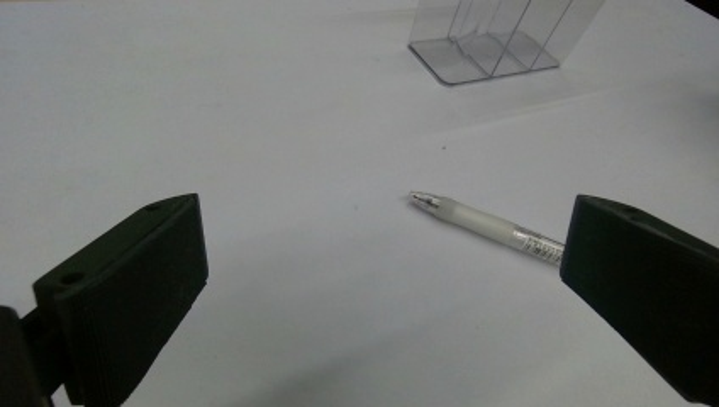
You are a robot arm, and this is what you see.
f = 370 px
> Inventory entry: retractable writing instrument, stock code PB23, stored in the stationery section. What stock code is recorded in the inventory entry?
The recorded stock code is PB23.
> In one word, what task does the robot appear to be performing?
Grasping
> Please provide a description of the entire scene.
The photograph shows a pale, largely empty surface viewed between two dark gripper fingers. A pen with a translucent white barrel and a barcode label lies towards the right, partly hidden by the right finger. A clear plastic container with internal dividers stands near the top edge.
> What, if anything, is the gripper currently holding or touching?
The gripper does not appear to be holding anything, as its fingers are wide open.
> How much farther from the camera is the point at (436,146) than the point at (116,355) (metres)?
0.169 m
